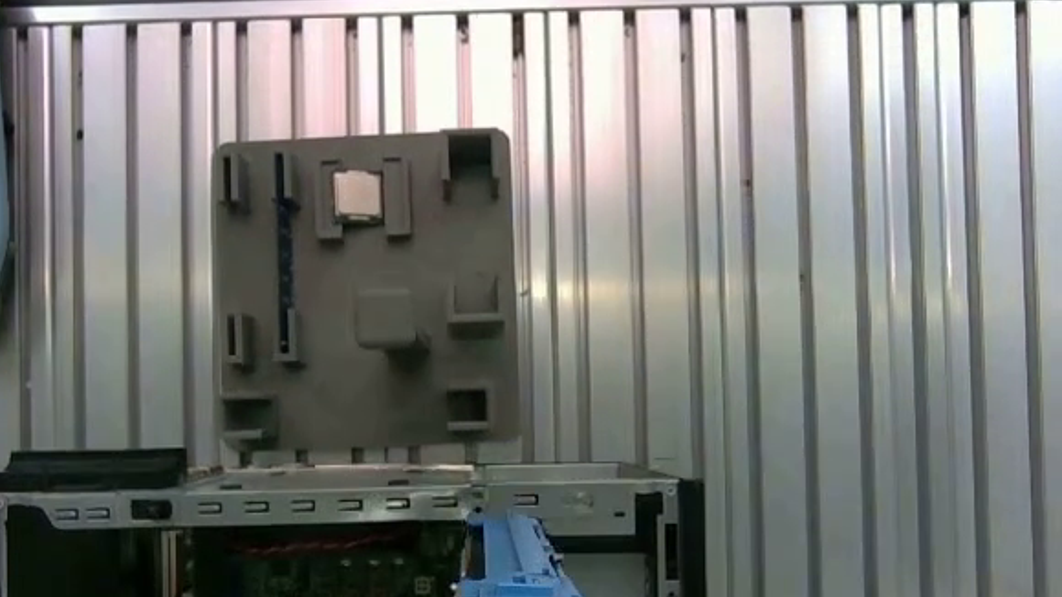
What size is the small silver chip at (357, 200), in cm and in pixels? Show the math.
Actual size ≈ 3.6 cm
Opposite edges: (357, 171), (357, 222)
Size in the image = 222 - 171 = 51 px
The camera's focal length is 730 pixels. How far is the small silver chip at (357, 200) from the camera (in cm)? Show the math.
Depth = focal length · actual size / size in the image = 730 · 3.6 / 51 = 51.5 cm
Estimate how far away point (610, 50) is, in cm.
52.0
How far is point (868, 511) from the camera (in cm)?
51.1
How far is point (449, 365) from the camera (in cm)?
50.4
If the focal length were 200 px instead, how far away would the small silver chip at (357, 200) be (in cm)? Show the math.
Depth = focal length · actual size / size in the image = 200 · 3.6 / 51 = 14.1 cm
